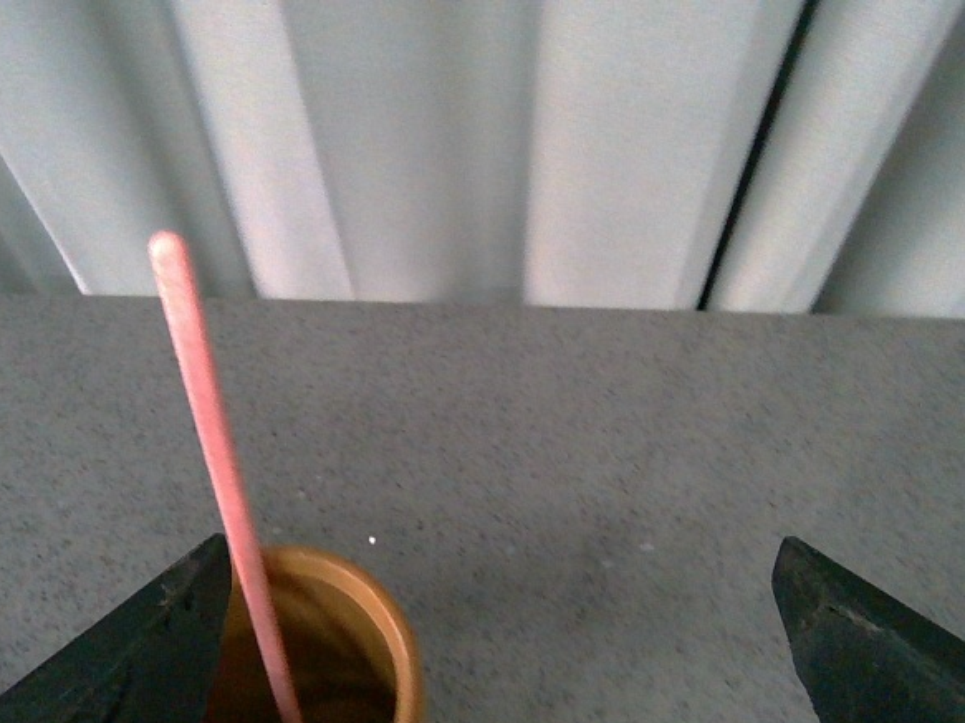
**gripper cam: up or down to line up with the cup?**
down

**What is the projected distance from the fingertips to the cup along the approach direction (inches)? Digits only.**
3

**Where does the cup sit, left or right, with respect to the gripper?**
left

